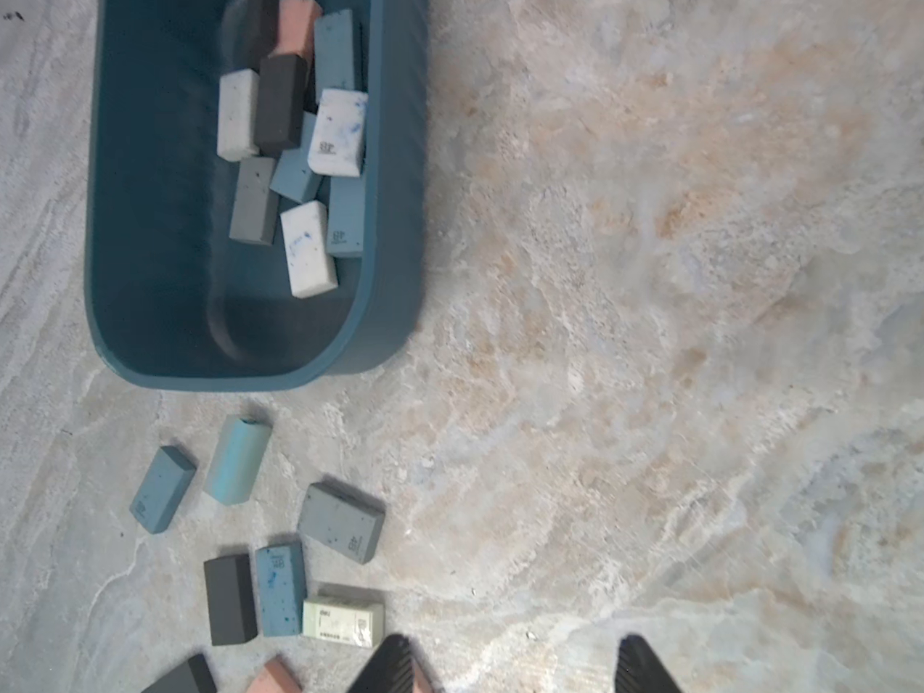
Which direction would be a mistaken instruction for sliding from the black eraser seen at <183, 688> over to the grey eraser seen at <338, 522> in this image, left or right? left
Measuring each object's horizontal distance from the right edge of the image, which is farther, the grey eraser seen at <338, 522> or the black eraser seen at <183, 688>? the black eraser
